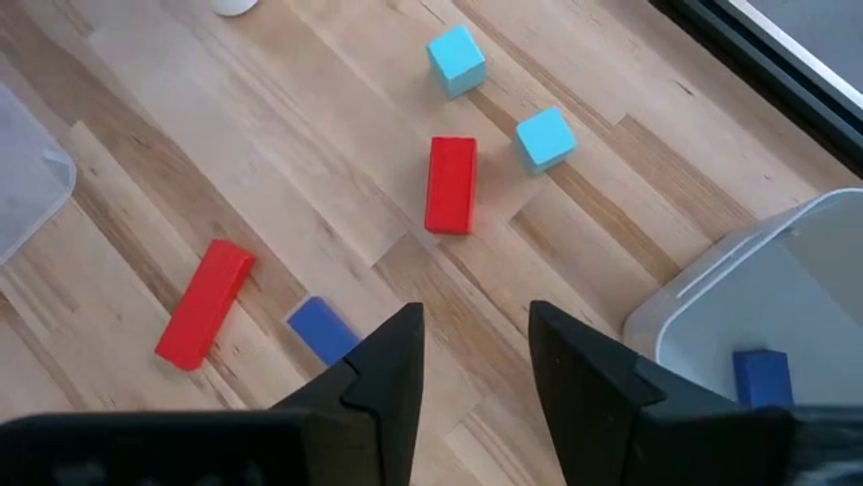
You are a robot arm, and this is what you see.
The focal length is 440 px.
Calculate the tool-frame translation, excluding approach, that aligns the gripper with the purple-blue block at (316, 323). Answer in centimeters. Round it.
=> left: 10 centimeters, down: 10 centimeters
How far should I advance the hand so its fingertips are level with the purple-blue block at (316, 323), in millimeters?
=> about 164 millimeters
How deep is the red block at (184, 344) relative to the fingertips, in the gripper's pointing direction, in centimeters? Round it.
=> about 16 centimeters
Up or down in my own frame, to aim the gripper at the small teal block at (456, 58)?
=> up
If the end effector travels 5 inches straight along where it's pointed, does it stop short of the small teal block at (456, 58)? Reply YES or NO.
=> YES
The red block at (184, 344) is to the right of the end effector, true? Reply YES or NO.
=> NO
